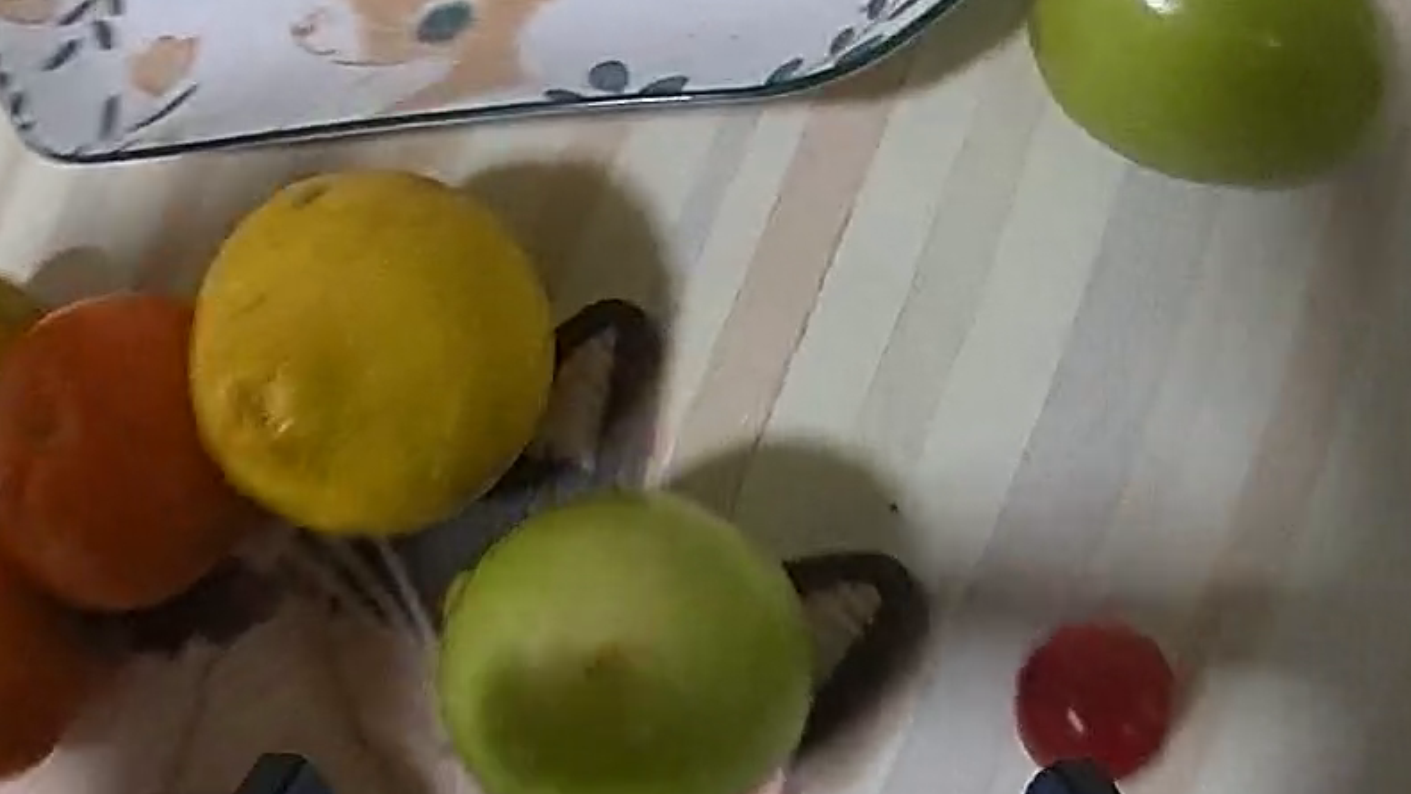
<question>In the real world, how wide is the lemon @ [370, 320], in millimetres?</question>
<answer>57 millimetres</answer>
